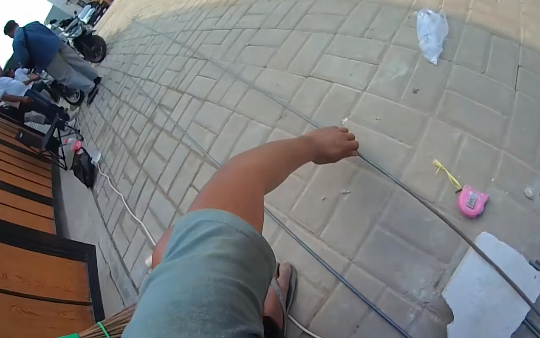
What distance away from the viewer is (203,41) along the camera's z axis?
145.2 centimetres

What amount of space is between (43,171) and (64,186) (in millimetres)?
397

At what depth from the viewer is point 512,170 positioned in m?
0.432

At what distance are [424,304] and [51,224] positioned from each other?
7.377 feet

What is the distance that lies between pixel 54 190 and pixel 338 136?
299.7 centimetres

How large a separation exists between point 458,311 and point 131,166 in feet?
5.120

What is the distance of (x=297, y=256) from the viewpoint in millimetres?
655

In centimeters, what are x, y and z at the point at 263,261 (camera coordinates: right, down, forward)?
(-0.6, 8.5, 23.2)

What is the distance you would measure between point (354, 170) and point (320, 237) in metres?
0.193

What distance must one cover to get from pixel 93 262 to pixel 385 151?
1336mm

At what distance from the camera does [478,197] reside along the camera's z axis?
17.34 inches

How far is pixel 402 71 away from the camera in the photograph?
2.219 feet

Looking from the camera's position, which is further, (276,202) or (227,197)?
(276,202)

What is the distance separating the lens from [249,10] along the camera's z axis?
1312mm

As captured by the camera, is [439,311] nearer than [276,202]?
Yes

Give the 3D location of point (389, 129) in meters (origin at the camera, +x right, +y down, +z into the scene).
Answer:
(0.318, -0.109, 0.644)

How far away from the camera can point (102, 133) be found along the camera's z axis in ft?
6.550

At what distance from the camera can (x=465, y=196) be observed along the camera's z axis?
459 mm

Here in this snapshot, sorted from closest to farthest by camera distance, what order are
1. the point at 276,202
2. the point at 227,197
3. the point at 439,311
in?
the point at 227,197, the point at 439,311, the point at 276,202

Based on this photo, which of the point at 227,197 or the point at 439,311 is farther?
the point at 439,311

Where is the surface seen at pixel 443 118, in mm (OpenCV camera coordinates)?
(455, -143, 572)

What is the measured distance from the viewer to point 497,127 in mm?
486

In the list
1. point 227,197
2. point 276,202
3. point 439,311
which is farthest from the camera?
point 276,202
